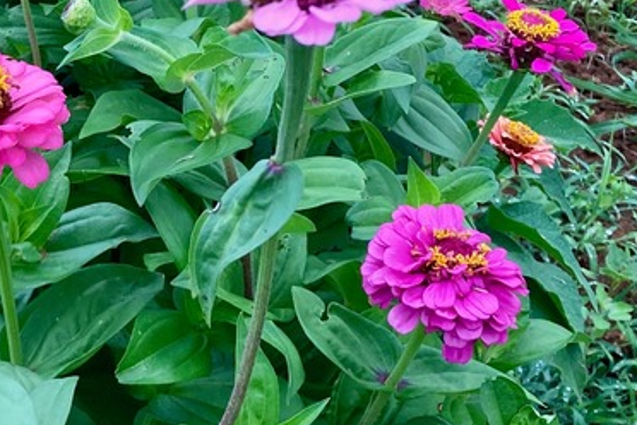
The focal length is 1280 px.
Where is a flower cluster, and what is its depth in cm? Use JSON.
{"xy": [442, 280], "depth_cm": 47.9}
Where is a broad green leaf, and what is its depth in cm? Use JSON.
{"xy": [242, 223], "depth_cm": 40.3}
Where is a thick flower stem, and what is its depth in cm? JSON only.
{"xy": [261, 281], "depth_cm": 42.7}
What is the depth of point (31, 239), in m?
0.59
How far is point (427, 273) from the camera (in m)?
0.48
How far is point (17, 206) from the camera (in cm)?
58.3
